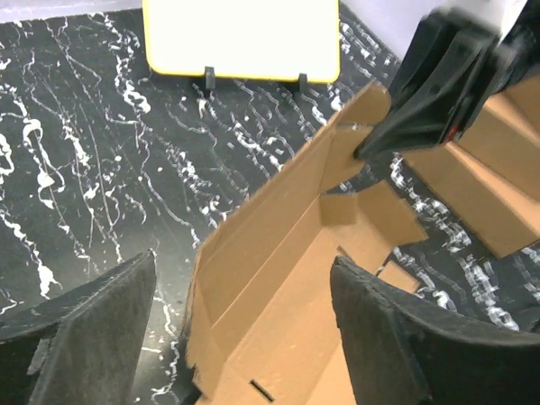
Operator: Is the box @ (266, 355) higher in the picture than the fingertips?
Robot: No.
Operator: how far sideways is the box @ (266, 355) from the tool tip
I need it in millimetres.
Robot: 22 millimetres right.
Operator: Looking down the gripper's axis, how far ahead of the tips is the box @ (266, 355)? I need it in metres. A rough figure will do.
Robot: 0.04 metres.
